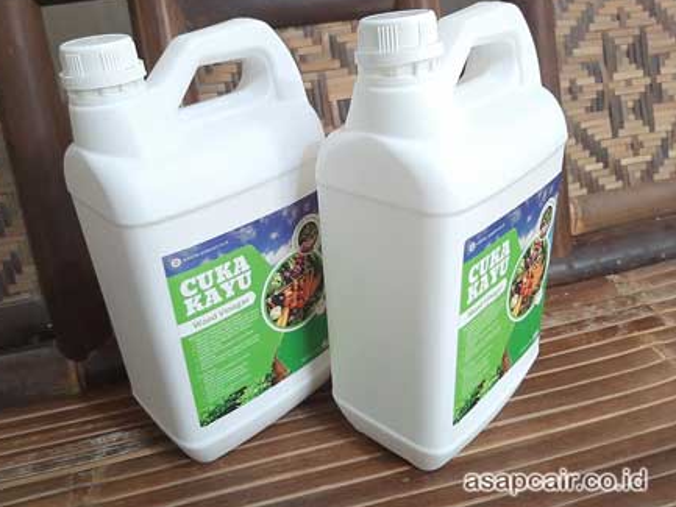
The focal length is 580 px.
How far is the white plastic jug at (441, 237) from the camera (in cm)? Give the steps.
Edges: (483, 2), (421, 470)
True size ≈ 35.8 cm
Apparent size = √((483 - 421)² + (470 - 2)²) = 472 px
Distance = focal length × true size / apparent size = 580 × 35.8 / 472 = 44.0 cm
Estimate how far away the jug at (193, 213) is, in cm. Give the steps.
Edges: (181, 34), (232, 450)
True size ≈ 33.1 cm
Apparent size = √((232 - 181)² + (450 - 34)²) = 419 px
Distance = focal length × true size / apparent size = 580 × 33.1 / 419 = 45.8 cm
